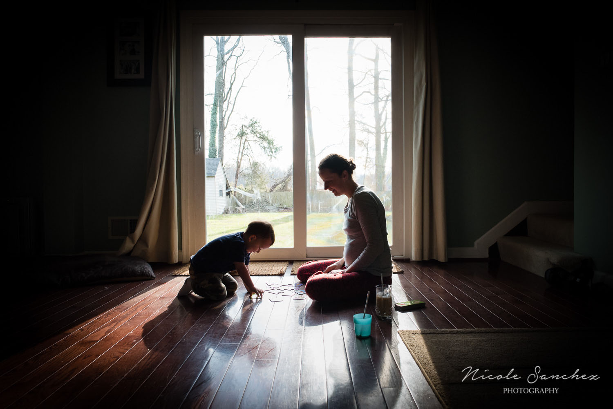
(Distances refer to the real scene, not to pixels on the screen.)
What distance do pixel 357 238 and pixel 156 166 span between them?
2.02 metres

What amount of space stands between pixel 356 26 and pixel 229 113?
146 centimetres

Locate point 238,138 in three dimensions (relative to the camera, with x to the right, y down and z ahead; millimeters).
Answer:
(-653, -631, 3660)

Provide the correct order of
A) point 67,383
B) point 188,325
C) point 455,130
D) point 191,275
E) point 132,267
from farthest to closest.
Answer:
1. point 455,130
2. point 132,267
3. point 191,275
4. point 188,325
5. point 67,383

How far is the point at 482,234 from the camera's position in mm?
3633

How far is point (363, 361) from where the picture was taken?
1.50 meters

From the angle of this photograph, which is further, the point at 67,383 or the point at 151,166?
the point at 151,166

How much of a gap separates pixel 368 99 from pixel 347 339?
8.38ft

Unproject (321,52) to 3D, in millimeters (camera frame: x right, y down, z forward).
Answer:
(139, -1450, 3648)

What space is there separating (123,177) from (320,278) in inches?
94.5

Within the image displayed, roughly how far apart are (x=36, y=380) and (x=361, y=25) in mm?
3566

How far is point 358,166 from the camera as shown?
3697 millimetres

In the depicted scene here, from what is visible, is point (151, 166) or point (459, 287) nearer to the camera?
point (459, 287)

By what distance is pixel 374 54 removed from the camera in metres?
3.65

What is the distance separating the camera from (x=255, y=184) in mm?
3664

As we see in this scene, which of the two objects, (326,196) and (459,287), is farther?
(326,196)

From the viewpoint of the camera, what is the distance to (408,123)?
361 cm

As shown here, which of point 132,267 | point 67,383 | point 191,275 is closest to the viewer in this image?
point 67,383

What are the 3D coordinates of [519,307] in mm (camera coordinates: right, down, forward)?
(1218, 586, 2180)

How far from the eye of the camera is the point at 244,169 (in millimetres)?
3664

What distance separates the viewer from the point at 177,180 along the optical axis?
3.64m

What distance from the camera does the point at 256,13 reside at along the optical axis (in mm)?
3541

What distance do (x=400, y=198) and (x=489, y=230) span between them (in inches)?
34.8
